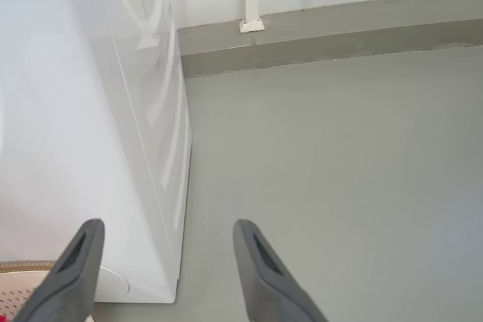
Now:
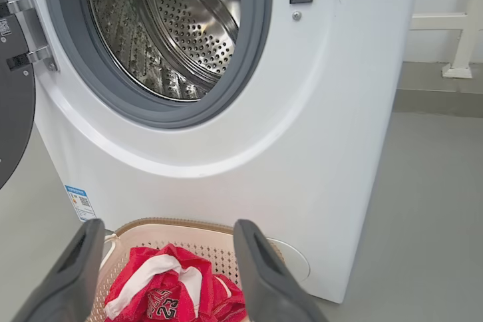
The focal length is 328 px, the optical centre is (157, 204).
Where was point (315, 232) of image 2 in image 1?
[110, 243]
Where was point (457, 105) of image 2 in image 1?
[258, 58]
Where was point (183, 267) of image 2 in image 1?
out of view
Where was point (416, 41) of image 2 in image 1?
[211, 2]
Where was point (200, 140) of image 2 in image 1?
out of view
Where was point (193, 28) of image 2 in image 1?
out of view
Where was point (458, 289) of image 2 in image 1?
[283, 244]
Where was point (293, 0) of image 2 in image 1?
out of view
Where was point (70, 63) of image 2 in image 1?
out of view
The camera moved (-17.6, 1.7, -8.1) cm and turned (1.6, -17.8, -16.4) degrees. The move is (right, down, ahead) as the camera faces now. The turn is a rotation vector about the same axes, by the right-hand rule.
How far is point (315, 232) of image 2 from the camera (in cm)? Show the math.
Match in image 1: (110, 243)
Lens distortion: small
With the camera's turn undone = (110, 243) rotated by (-1.6, 17.8, 16.4) degrees = (201, 252)
Parallax in x = 201 - 315 = -114 px
Pixels from centre = 201 - 157 = 44 px
Depth = (focal length · move right - pixels from centre · move ahead) / parallax = (328 · (-17.6) - 44 · (-8.1)) / (-114) = (-5772.8 - (-356.4)) / (-114) = -5416.4 / (-114) = 47.5 cm
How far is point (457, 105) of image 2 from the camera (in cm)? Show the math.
Match in image 1: (258, 58)
Lens distortion: too large to triangulate
Depth by eye ≈ 92.4 cm
